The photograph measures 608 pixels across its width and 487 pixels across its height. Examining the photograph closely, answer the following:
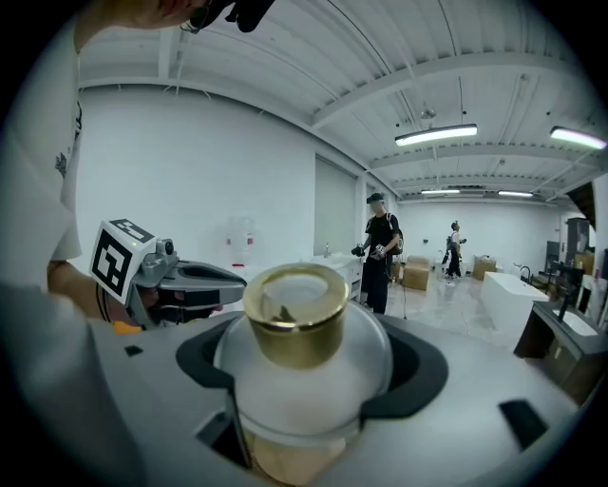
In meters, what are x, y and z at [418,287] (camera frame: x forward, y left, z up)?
(2.864, -2.682, -1.072)

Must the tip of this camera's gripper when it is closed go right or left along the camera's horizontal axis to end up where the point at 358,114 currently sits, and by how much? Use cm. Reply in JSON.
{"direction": "right", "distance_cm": 77.1}

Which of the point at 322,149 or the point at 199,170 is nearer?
the point at 199,170

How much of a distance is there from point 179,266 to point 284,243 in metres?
1.773

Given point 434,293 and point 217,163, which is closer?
point 217,163

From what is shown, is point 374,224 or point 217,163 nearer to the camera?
point 217,163

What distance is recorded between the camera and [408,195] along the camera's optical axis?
464.3 cm

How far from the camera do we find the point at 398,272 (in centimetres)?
354.3

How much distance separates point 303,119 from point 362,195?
2.223 meters

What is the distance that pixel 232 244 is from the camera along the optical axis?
4.120 feet

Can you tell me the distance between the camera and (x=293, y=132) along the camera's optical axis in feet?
6.148

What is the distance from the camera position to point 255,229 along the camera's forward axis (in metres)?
1.640

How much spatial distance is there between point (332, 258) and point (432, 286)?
9.975ft

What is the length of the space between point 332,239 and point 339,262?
79.6cm

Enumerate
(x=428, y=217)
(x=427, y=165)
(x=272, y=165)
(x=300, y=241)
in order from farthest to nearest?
(x=428, y=217)
(x=427, y=165)
(x=300, y=241)
(x=272, y=165)

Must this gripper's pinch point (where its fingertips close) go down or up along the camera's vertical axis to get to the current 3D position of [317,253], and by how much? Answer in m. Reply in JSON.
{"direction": "down", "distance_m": 0.128}

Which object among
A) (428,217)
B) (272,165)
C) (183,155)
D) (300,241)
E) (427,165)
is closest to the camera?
(183,155)

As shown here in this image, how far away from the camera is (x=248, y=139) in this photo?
1464 millimetres

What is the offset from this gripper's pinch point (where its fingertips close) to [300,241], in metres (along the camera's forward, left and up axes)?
(2.002, 0.086, 0.084)

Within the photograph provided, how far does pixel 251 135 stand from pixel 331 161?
5.468ft

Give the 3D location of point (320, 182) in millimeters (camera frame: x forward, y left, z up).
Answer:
(2471, -246, 1105)

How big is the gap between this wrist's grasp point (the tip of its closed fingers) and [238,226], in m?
1.339

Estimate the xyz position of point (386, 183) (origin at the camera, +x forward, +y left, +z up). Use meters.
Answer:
(3.924, -2.449, 1.861)

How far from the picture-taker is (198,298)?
0.439 ft

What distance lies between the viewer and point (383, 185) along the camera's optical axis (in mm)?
4181

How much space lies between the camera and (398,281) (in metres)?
3.486

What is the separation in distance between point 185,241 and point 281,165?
58.30 inches
